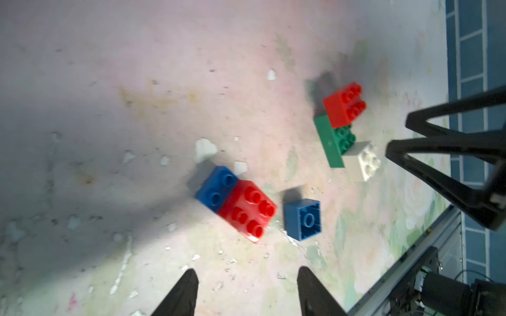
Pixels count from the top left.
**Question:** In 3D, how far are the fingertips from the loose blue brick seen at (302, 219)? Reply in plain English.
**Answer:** The loose blue brick seen at (302, 219) is 0.094 m away.

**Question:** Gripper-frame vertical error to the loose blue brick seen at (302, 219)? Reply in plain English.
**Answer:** The up/down offset of the loose blue brick seen at (302, 219) from the tool axis, in the gripper frame, is 0.030 m down.

